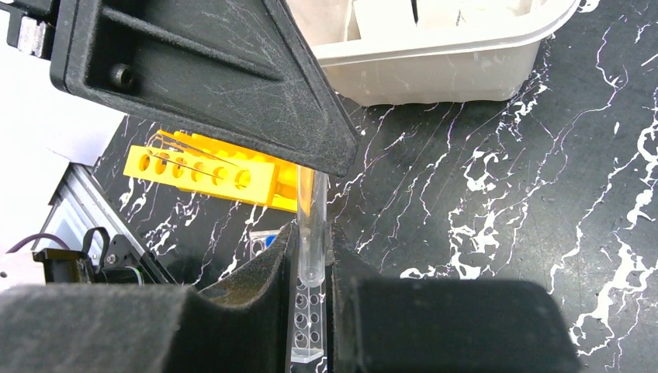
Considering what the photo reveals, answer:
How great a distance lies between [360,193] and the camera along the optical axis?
1.217 ft

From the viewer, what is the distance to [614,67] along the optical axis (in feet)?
0.943

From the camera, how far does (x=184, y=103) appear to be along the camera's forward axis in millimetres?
106

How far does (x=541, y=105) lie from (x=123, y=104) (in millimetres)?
335

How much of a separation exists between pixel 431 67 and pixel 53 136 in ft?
2.201

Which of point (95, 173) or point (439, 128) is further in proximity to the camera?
point (95, 173)

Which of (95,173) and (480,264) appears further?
(95,173)

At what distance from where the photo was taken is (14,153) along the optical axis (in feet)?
1.870

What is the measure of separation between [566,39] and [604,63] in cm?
3.9

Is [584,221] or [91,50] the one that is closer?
[91,50]

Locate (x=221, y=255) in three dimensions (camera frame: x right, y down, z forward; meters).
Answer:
(-0.143, 0.086, 0.443)

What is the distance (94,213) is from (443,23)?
2.072 feet

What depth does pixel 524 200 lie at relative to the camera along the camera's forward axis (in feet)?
0.981

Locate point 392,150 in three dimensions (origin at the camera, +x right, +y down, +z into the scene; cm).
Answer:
(6.8, -4.3, 36.4)

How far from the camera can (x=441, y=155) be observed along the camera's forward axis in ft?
1.113

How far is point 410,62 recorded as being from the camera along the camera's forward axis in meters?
0.244

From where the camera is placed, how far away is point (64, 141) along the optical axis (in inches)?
24.21

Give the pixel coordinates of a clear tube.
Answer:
(309,195)
